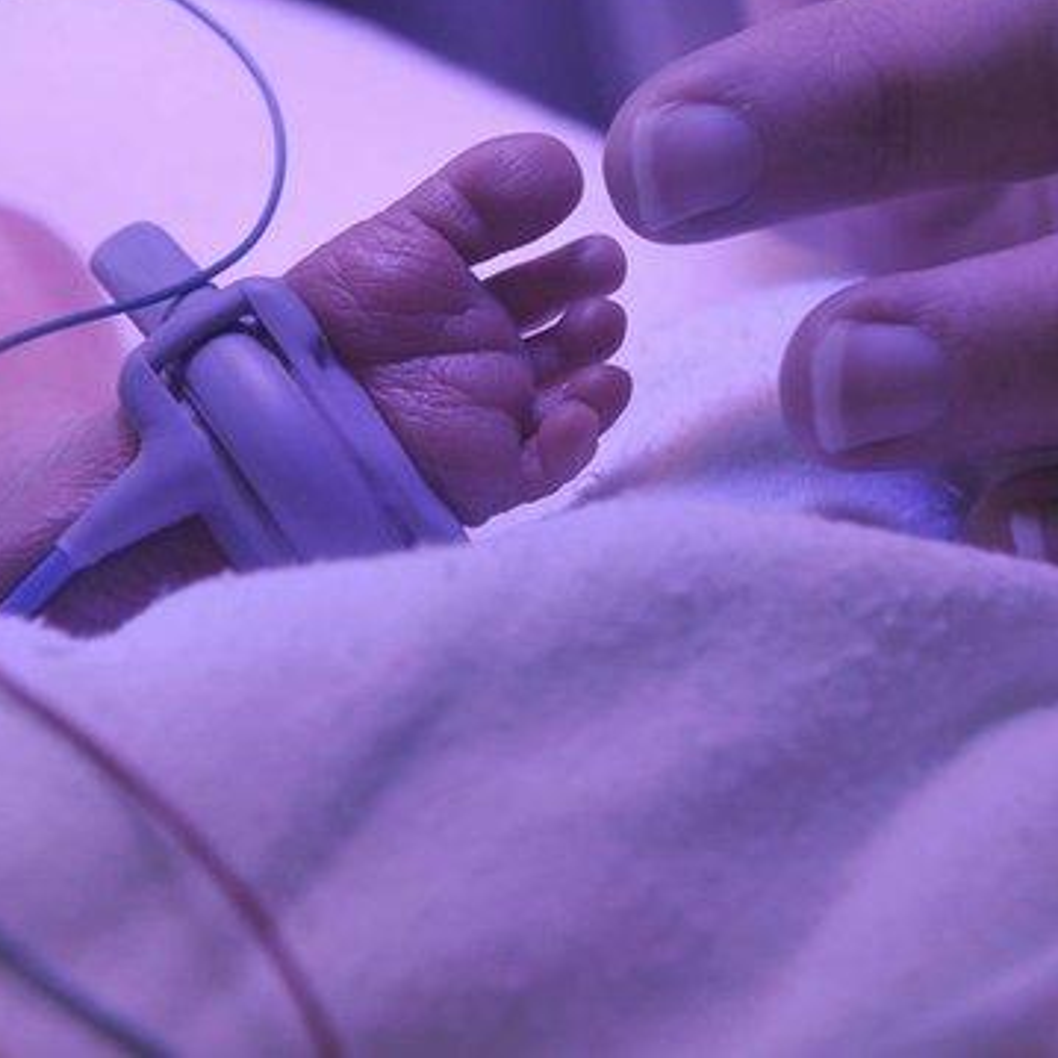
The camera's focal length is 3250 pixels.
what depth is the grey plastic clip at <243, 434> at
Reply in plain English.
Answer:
I'd estimate 28 centimetres.
